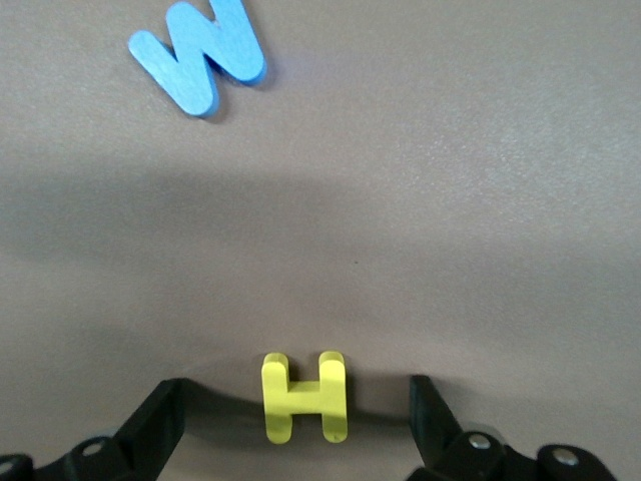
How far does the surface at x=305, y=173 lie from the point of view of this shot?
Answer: 13.2 cm
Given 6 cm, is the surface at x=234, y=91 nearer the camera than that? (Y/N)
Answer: N
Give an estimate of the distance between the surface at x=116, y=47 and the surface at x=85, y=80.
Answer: 1.5 cm
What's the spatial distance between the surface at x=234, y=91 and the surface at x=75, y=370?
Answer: 11.8 cm
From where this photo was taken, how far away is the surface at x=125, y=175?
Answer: 13.4 cm
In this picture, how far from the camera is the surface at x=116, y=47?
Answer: 12.8 cm
